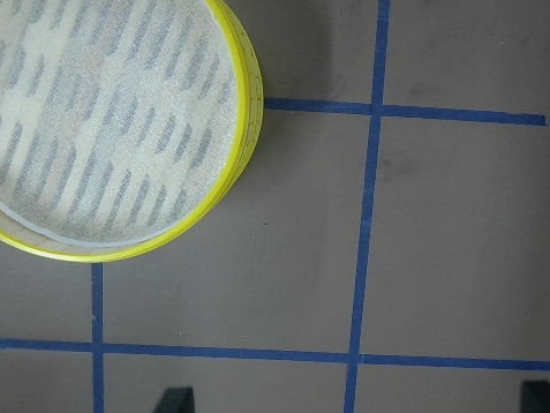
true distance the spot at pixel (336, 404) to the spot at pixel (322, 35)	0.35 metres
measured depth of the spot at pixel (336, 404)	0.53 metres
the spot at pixel (515, 163) z distance from camera	0.47 metres
straight-line distance the spot at pixel (517, 5) to the spot at pixel (25, 299)	0.51 metres
farther target (the spot at pixel (517, 5), the spot at pixel (25, 299))	the spot at pixel (25, 299)
the spot at pixel (317, 74) z distance from camera	0.46 metres
the spot at pixel (427, 24) ↔ the spot at pixel (515, 163) distance	0.15 metres
camera depth of the spot at pixel (322, 35)	0.45 metres
